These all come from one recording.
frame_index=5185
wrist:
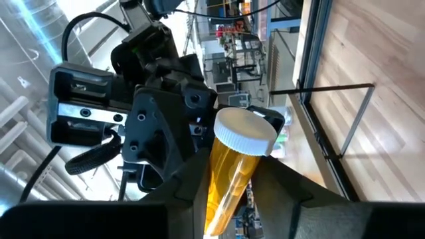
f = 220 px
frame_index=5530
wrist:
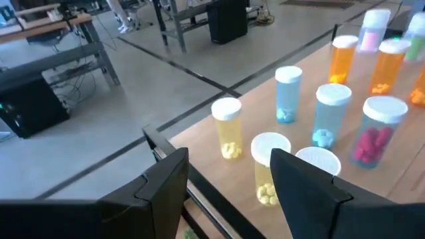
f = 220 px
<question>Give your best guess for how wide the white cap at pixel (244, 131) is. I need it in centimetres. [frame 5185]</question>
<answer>2.5 centimetres</answer>
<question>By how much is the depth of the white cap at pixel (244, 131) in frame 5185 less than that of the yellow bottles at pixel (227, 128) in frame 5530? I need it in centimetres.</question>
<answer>11.5 centimetres</answer>
